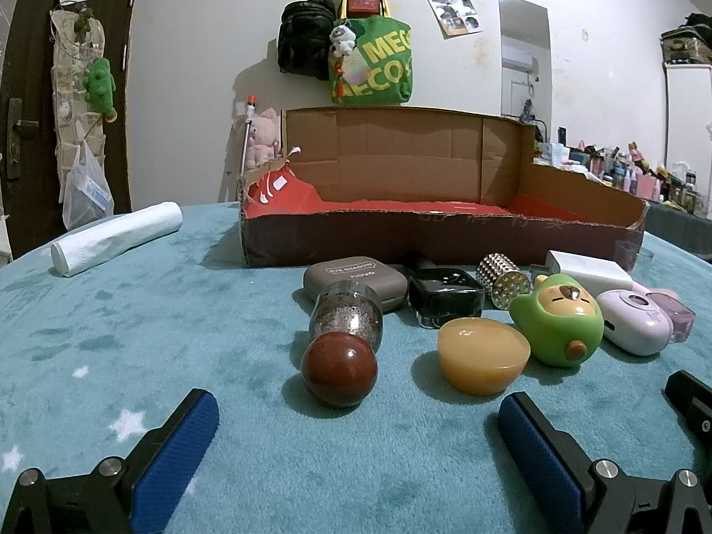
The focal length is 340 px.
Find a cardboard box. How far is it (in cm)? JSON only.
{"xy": [358, 153], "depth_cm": 44.4}
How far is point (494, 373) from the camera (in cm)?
11.2
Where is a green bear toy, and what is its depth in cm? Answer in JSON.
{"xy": [560, 320], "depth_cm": 12.2}
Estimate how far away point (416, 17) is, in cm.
109.8
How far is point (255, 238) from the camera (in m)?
0.222
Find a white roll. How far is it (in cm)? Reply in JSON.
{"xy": [79, 250], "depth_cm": 23.0}
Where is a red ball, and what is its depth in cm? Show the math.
Position in the image: (339, 365)
Edge pixels: (312, 342), (367, 394)
Span in pixels = sqrt((367 - 312)^2 + (394 - 342)^2) = 76 px
Real span: about 2.5 cm
Distance = focal length * real span / span in pixels = 340 * 2.5 / 76 = 11.2 cm
